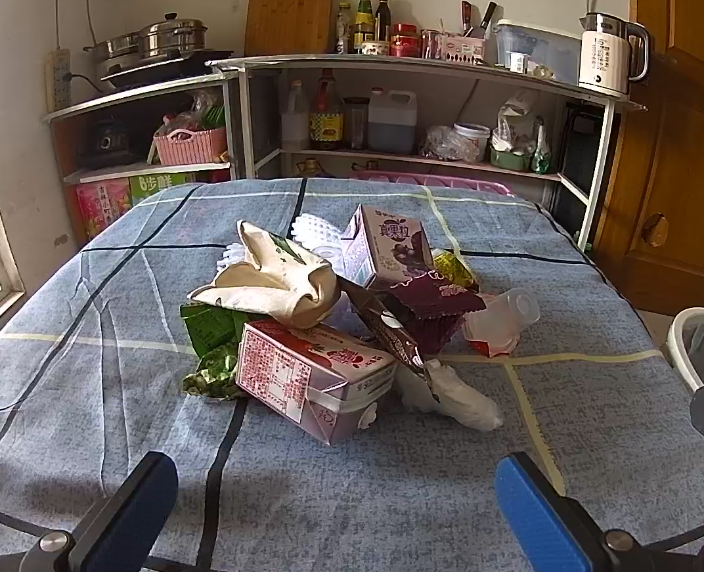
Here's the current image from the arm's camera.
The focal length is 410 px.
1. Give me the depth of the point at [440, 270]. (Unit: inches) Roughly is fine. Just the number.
12
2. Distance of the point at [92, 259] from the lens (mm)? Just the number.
372
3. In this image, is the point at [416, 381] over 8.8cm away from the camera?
Yes.
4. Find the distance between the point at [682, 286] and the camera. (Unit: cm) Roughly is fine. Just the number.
118
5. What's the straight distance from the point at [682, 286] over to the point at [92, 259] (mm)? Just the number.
1748
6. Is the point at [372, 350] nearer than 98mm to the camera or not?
No.
